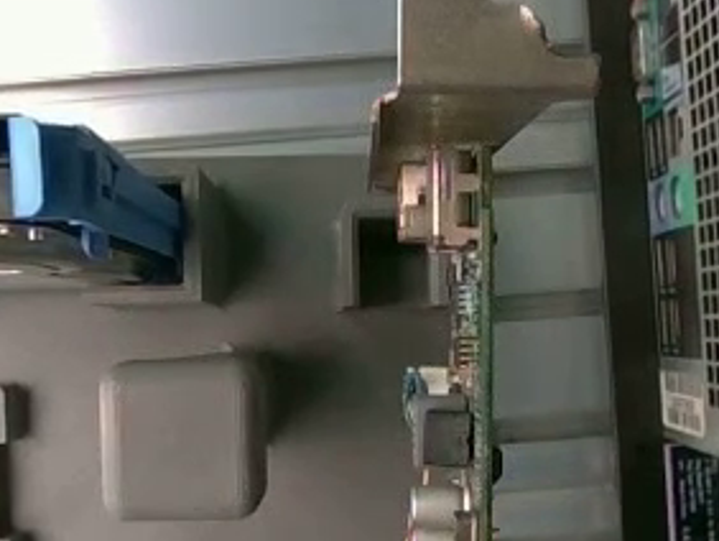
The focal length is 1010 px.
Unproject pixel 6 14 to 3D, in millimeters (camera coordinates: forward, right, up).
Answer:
(334, -114, 82)

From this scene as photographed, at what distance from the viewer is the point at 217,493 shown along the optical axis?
180mm

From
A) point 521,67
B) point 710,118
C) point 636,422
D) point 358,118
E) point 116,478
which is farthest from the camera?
point 358,118

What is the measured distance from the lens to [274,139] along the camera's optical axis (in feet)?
1.08

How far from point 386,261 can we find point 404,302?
0.046 ft

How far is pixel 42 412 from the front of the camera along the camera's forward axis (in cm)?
32.0

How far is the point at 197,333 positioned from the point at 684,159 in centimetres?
15.6

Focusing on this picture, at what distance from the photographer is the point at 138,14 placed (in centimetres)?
33.3

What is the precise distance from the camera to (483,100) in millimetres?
130

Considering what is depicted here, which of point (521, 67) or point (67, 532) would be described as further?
point (67, 532)

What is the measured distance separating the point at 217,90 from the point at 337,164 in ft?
0.15

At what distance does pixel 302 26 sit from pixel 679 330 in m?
0.15

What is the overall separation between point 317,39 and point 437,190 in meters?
0.19

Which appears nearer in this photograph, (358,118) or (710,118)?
(710,118)

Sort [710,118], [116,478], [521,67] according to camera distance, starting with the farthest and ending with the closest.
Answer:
[710,118] → [116,478] → [521,67]

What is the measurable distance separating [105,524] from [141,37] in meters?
0.16

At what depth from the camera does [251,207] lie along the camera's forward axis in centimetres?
32.4

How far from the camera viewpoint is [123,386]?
181 mm

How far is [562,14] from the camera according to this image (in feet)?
1.08

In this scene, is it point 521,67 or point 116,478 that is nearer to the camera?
point 521,67

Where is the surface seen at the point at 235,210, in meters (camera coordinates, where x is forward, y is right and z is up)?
(0.324, -0.039, 0.019)

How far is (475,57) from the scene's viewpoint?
125mm

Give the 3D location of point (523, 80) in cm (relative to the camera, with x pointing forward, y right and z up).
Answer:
(12.5, 2.0, 2.3)
